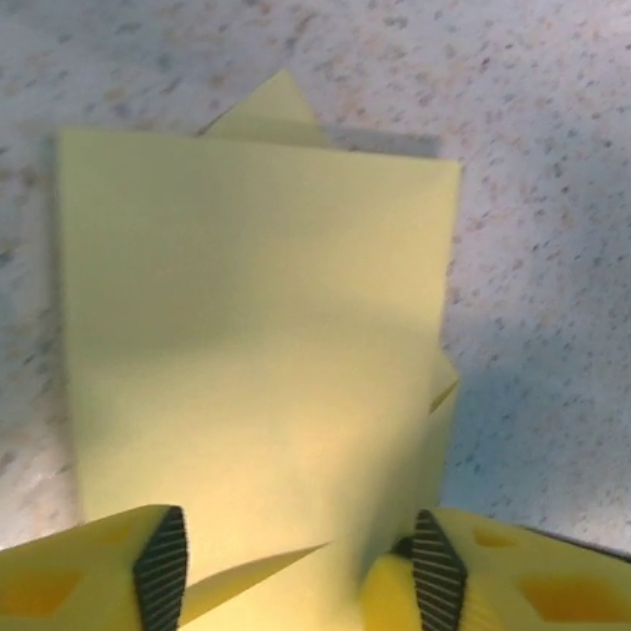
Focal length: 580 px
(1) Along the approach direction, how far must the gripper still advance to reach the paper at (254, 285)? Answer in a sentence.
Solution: Counting only the direction the gripper points, the paper at (254, 285) is ahead of the jaw tips by 49 mm.
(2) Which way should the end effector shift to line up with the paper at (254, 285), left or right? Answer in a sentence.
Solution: The lateral correction needed for the paper at (254, 285) is to the left.
